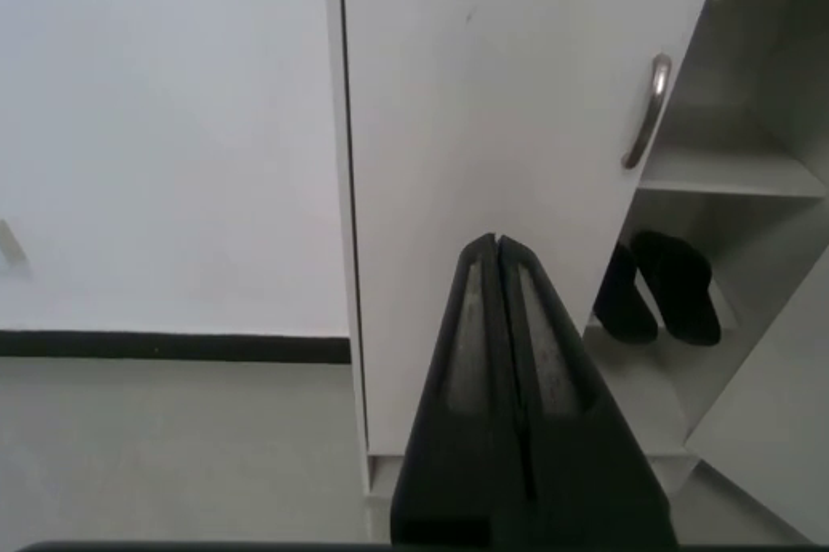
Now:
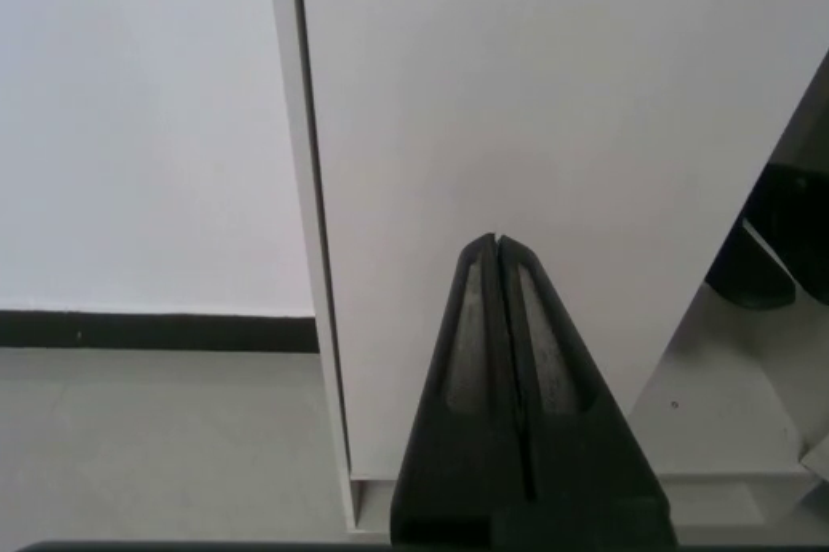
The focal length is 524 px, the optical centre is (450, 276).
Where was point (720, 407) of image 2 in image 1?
[633, 406]
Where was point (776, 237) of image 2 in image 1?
[658, 293]
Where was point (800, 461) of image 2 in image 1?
[684, 445]
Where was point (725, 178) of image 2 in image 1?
[590, 282]
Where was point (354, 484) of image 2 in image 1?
[370, 458]
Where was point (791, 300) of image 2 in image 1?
[654, 337]
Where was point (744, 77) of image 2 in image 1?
[590, 238]
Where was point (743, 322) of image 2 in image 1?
[658, 343]
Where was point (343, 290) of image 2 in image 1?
[376, 339]
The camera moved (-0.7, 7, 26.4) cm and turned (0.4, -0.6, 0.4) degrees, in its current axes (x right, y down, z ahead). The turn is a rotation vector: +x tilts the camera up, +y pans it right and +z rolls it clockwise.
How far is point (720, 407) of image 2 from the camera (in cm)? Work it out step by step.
Same point in image 1: (633, 406)
Lens distortion: small
Without the rotation = (633, 406) rotated by (-0.4, 0.6, -0.4) degrees = (640, 409)
Shift in x = 640 - 720 = -80 px
Pixels from centre = 640 - 450 = 190 px
Depth = (focal length * move right - pixels from centre * move ahead) / shift = (524 * (-0.7) - 190 * 26.4) / (-80) = (-366.8 - 5016) / (-80) = -5382.8 / (-80) = 67.3 cm
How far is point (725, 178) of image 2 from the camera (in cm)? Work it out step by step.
Same point in image 1: (590, 282)
Lens distortion: small
Without the rotation = (590, 282) rotated by (-0.4, 0.6, -0.4) degrees = (596, 285)
Shift in x = 596 - 725 = -129 px
Pixels from centre = 596 - 450 = 146 px
Depth = (focal length * move right - pixels from centre * move ahead) / shift = (524 * (-0.7) - 146 * 26.4) / (-129) = (-366.8 - 3854.4) / (-129) = -4221.2 / (-129) = 32.7 cm
